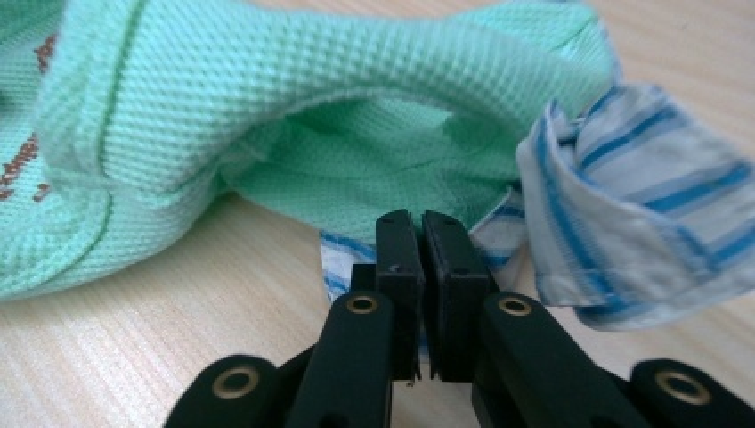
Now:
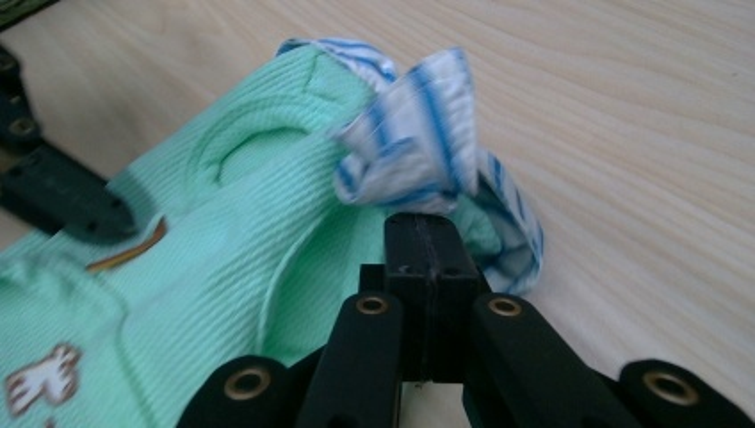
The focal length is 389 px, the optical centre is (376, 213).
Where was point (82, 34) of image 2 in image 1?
out of view
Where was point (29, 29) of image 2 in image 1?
out of view
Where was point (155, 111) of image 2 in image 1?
hidden
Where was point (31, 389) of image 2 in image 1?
out of view
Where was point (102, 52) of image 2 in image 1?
out of view
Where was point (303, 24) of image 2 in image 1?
out of view
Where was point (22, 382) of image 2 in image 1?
out of view
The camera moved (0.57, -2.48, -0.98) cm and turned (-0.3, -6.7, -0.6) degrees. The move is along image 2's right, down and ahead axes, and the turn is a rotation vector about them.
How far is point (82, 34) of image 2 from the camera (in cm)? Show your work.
Match in image 1: out of view, so can't triangulate
Depth ≈ 23.5 cm
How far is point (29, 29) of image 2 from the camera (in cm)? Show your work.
Match in image 1: out of view, so can't triangulate
Depth ≈ 24.6 cm
